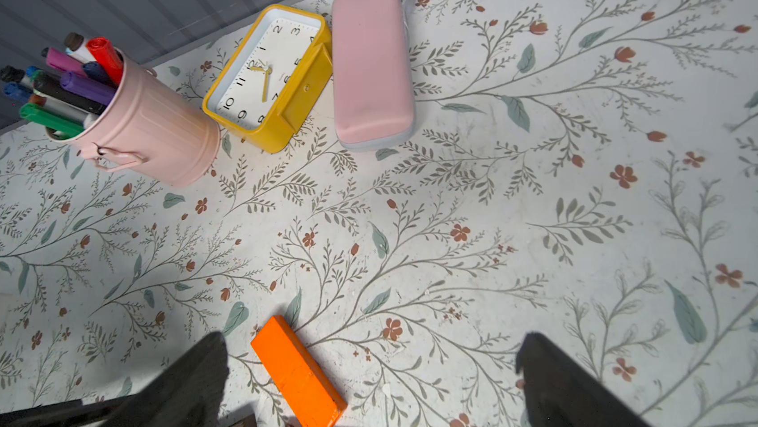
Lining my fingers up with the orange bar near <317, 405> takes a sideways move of 46 mm left.
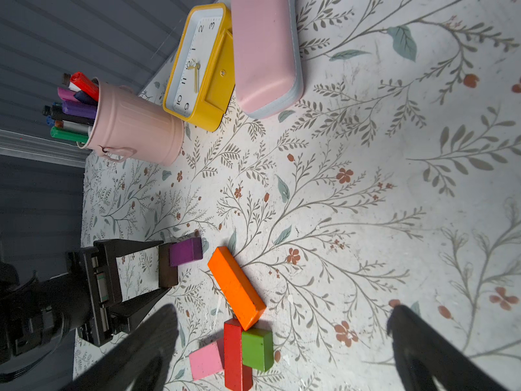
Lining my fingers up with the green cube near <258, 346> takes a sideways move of 29 mm left.
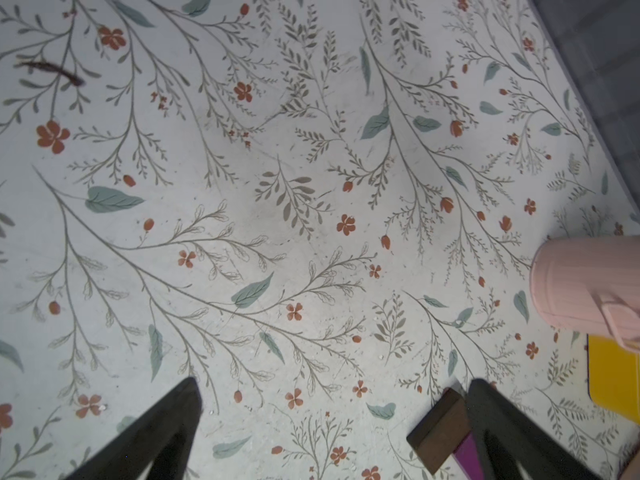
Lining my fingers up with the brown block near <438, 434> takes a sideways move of 88 mm right.
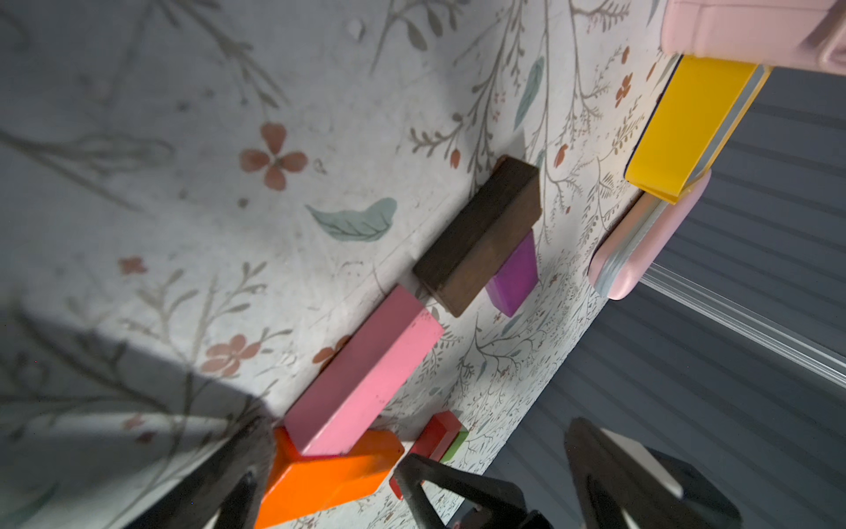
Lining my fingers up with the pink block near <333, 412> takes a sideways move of 30 mm left.
